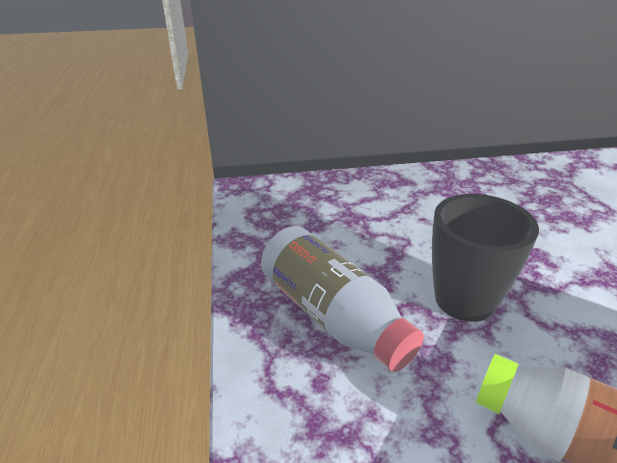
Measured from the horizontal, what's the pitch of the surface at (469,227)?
83°.
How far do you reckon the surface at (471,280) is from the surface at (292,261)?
5 in.
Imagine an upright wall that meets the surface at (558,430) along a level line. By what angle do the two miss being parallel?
27°.
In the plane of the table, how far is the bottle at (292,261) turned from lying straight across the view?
52°.
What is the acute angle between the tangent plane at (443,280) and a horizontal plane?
80°.
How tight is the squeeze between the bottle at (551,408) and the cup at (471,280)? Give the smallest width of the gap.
2 in.
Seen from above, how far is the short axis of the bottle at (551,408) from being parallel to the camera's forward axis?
34°.
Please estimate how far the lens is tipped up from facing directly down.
54°.
